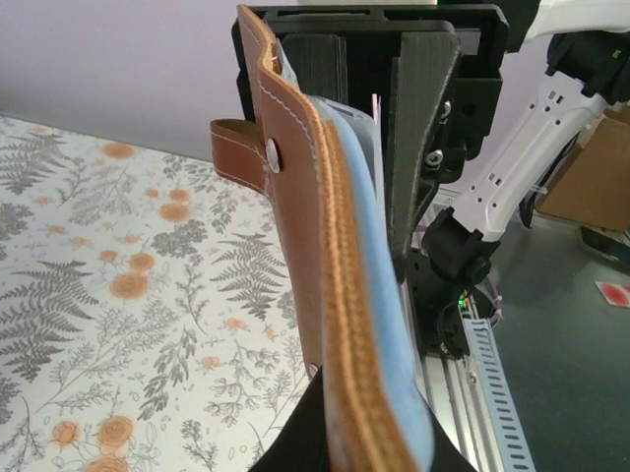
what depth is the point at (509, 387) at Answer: Approx. 523 millimeters
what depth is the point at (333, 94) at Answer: Approx. 131 millimeters
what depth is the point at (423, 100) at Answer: Approx. 126 millimeters
